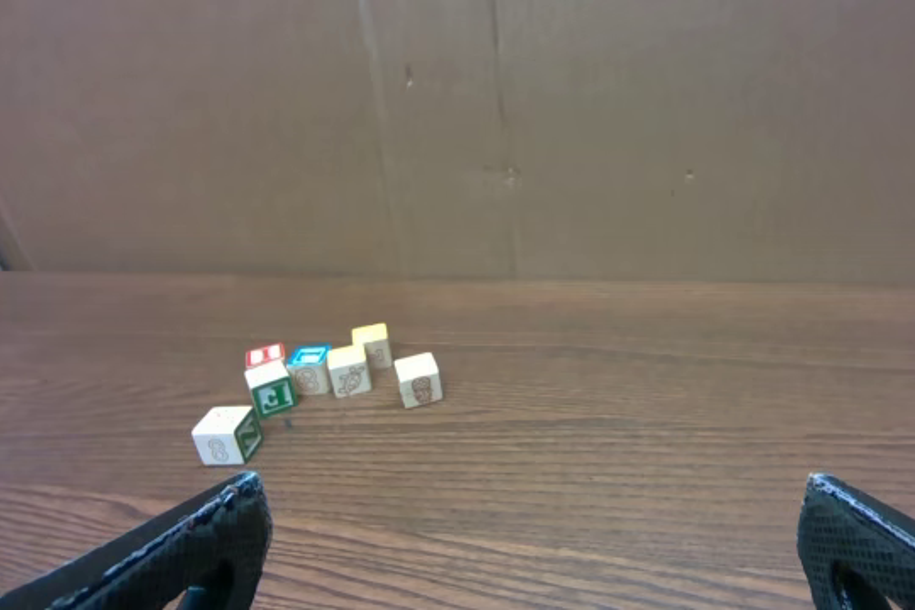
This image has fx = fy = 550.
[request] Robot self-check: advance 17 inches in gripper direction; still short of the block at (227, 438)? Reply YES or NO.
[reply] NO
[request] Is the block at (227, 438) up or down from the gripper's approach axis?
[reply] Down
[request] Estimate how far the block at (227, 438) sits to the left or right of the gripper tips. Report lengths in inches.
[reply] Left by 8.3 inches
